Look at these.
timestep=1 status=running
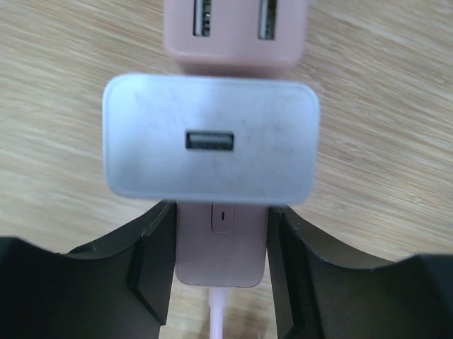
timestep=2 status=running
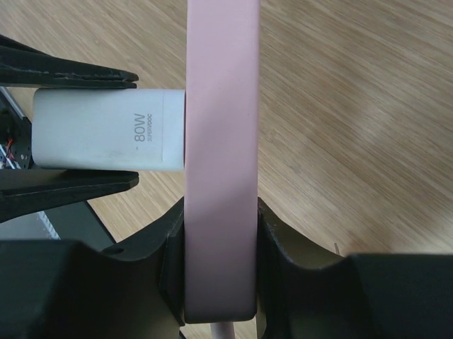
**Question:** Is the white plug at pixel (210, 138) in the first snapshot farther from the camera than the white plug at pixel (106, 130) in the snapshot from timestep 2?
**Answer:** no

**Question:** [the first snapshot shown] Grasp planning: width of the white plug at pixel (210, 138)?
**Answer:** 3.3 cm

